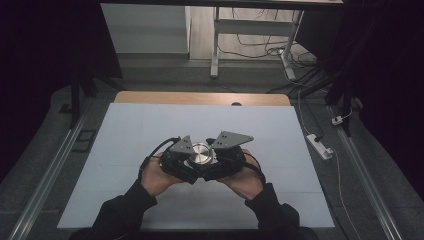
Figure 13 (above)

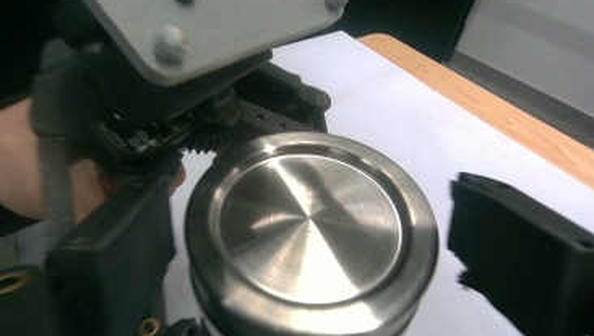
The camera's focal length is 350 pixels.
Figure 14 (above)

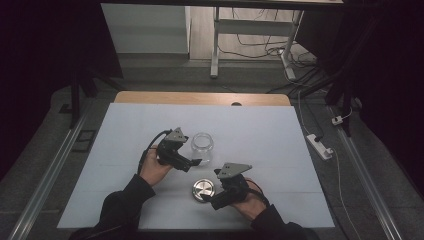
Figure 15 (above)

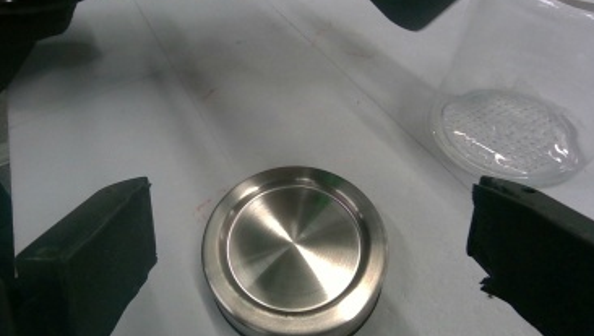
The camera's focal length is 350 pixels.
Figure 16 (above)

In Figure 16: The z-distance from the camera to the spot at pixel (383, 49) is 0.24m.
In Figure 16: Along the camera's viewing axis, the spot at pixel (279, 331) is 0.12m out.
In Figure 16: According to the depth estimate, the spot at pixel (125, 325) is 0.14m from the camera.
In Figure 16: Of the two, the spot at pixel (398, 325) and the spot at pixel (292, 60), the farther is the spot at pixel (292, 60).
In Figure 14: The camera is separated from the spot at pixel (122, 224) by 0.07m.
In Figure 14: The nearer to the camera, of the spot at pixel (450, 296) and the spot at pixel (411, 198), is the spot at pixel (411, 198).
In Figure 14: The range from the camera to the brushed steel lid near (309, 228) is 0.09m.
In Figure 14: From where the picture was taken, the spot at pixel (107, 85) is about 0.08m away.
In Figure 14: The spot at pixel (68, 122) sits 0.08m from the camera.
